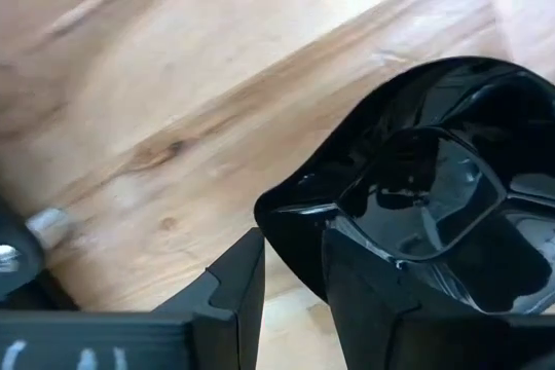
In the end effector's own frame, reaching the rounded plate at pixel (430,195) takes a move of 41 mm right, 17 mm up and 1 mm forward.
